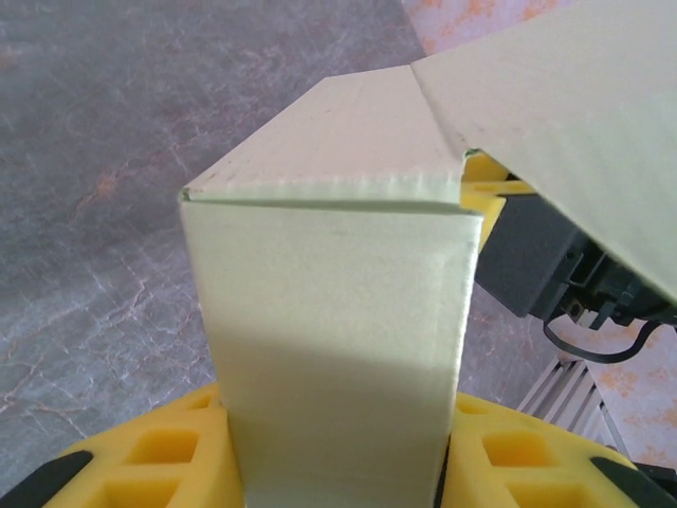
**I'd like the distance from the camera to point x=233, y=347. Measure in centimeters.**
Depth: 6.5 centimeters.

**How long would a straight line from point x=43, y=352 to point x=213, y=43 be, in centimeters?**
The distance is about 30.6 centimeters.

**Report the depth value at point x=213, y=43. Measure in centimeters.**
Somewhere near 39.3 centimeters.

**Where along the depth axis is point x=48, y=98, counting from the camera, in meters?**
Its depth is about 0.281 meters.

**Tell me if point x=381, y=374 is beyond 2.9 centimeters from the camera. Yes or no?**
Yes.

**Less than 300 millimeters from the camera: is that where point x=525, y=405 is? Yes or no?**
No.

